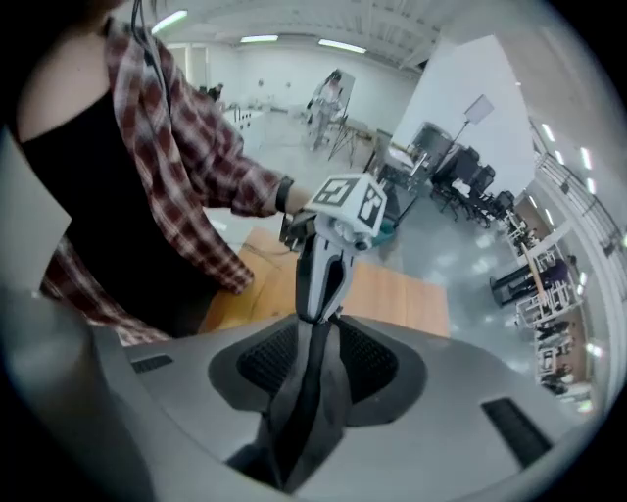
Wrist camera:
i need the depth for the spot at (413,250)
5.1 feet.
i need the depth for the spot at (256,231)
1.9 feet.
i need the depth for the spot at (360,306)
1.7 feet.
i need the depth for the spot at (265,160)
6.5 feet.
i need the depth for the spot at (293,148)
7.5 feet.
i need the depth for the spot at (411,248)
5.1 feet.
